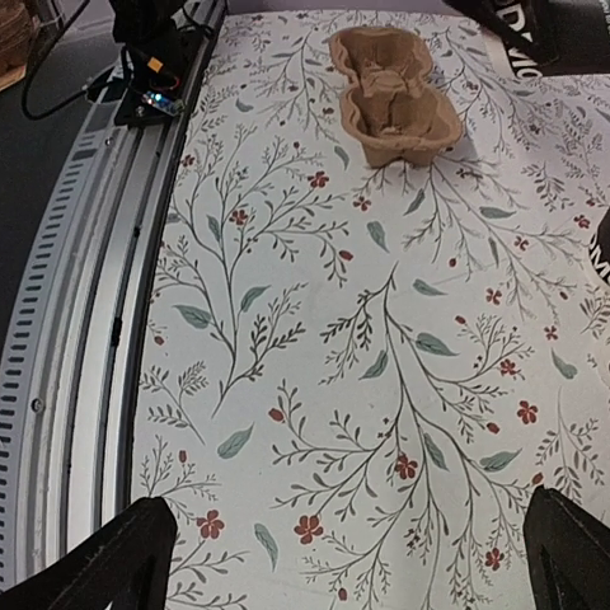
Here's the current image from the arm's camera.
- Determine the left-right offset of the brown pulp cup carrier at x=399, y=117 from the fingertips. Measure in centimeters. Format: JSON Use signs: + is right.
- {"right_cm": 5.7}
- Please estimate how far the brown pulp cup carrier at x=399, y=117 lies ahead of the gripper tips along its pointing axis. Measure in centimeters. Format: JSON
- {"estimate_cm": 37.0}
